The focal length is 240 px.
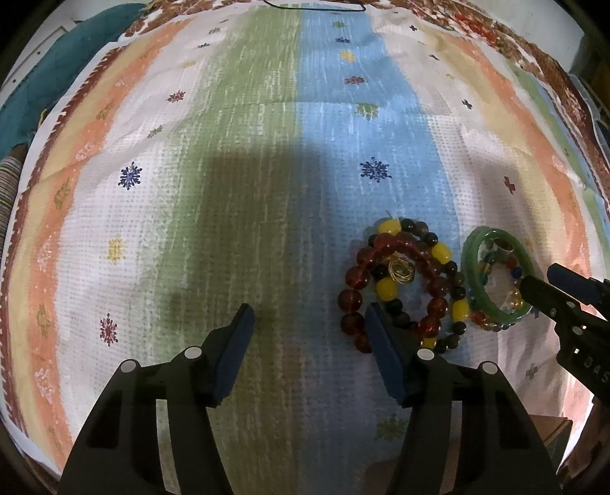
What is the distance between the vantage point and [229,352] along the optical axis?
79 mm

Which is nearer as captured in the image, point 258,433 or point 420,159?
point 258,433

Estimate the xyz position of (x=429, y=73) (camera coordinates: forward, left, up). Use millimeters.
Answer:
(195, -146, 216)

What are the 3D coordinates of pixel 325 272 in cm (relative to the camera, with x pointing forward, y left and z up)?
(13.2, -0.9, -1.2)

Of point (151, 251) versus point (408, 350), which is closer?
point (408, 350)

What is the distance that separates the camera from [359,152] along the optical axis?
0.511 feet

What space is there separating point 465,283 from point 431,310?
37 mm

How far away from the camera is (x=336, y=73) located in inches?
7.21

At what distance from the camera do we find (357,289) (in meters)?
0.12

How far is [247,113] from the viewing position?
0.16 m

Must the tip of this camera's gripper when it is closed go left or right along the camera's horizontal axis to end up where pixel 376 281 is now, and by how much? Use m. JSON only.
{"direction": "right", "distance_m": 0.039}

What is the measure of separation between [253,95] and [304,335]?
196 mm

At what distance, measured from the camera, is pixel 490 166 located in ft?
0.51

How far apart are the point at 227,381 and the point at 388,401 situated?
96mm

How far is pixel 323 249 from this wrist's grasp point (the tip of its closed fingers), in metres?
0.04

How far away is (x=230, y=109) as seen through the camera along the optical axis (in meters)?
0.16

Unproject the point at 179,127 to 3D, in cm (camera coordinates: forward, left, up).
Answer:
(15.7, 11.1, 10.6)

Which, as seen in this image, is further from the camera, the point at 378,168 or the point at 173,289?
the point at 378,168

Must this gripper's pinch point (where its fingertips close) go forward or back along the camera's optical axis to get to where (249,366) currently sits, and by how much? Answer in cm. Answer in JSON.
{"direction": "back", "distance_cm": 1.8}

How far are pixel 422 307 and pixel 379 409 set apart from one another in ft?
0.22

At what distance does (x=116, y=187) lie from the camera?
0.14 metres

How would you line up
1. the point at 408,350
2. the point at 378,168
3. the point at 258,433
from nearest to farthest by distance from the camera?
1. the point at 408,350
2. the point at 258,433
3. the point at 378,168

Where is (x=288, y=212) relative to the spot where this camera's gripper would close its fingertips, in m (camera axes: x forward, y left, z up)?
(0.010, 0.012, 0.059)

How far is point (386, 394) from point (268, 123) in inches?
7.98

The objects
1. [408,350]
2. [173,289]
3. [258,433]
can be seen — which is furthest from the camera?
[173,289]

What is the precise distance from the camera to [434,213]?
14.3 centimetres

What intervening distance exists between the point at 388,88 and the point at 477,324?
0.22 metres
